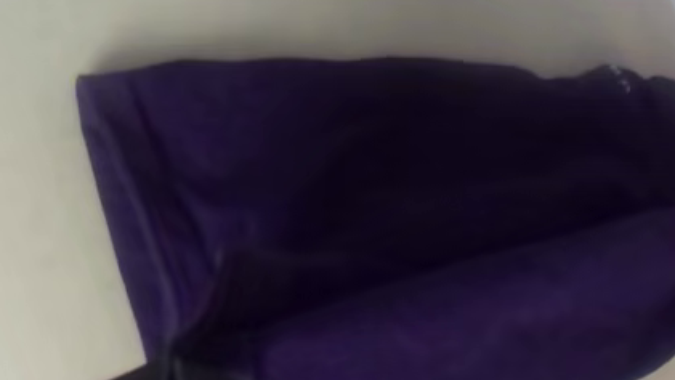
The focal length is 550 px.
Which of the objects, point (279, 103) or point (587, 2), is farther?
point (587, 2)

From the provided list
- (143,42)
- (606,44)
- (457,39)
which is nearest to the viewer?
(143,42)

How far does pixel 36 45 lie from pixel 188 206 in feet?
0.432

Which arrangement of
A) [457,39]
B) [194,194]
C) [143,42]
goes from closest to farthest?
[194,194]
[143,42]
[457,39]

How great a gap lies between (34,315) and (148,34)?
16.7cm

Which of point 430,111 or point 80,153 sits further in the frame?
point 430,111

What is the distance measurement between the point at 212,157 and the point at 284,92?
0.056 m

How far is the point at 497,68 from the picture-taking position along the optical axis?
0.383 metres

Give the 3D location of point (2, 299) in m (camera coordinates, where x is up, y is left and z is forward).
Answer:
(-0.049, 0.147, 0.210)

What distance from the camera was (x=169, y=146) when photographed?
0.777 ft

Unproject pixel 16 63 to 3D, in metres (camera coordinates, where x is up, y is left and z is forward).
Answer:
(0.070, 0.163, 0.249)

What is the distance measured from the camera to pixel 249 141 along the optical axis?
9.92 inches

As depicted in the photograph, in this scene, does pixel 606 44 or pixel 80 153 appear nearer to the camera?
pixel 80 153

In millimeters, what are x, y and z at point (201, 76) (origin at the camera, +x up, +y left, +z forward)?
(56, 65, 262)

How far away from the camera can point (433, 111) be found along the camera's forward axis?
322 millimetres

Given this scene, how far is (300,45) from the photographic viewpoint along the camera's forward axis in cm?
33.8

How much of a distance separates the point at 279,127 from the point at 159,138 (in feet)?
0.189

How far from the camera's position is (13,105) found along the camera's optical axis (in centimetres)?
24.1

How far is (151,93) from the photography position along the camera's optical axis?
247mm

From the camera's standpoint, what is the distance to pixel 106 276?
0.237 metres

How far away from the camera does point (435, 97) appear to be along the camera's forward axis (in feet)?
1.080

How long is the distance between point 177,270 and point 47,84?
12.8 centimetres

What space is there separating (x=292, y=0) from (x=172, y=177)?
0.173 m
